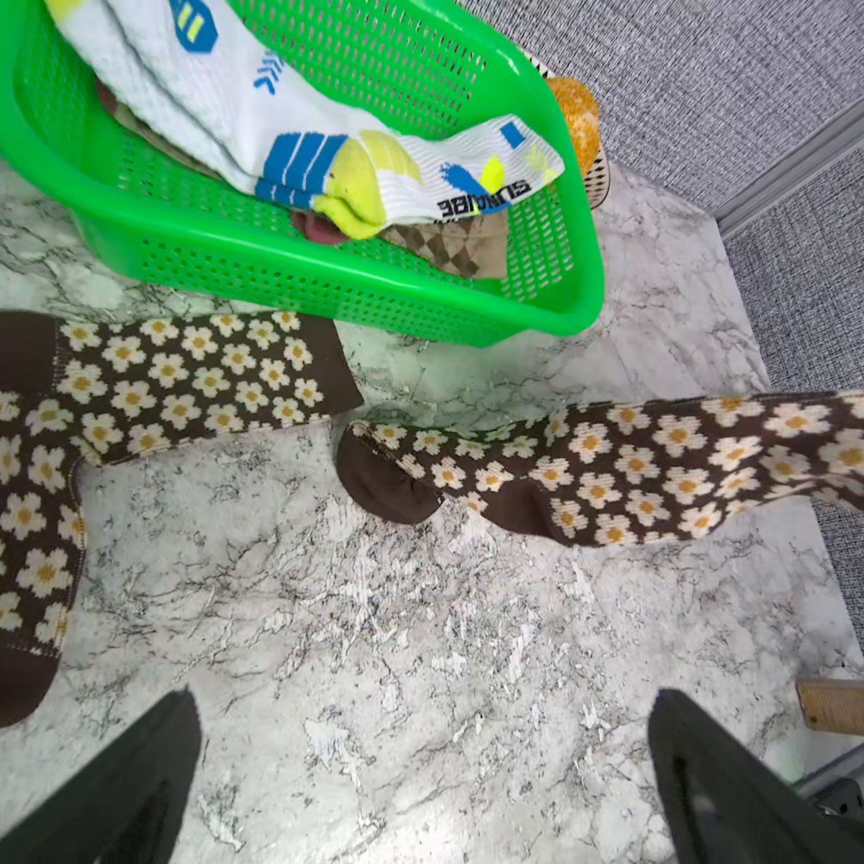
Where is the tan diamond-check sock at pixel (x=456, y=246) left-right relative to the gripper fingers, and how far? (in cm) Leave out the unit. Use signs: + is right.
+3.6
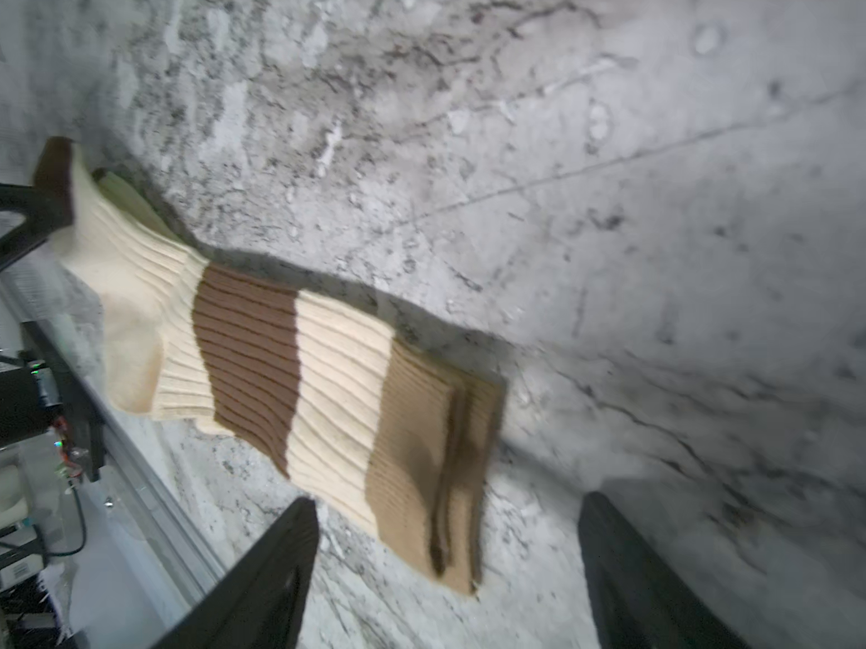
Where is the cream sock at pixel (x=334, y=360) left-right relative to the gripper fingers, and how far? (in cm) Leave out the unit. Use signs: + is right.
-4.0
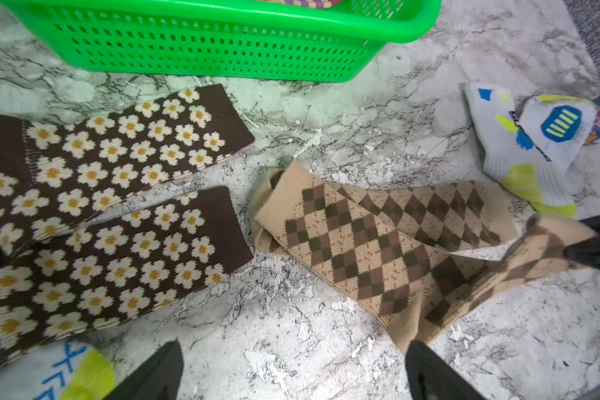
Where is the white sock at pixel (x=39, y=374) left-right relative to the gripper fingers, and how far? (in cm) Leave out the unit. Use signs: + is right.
-16.0
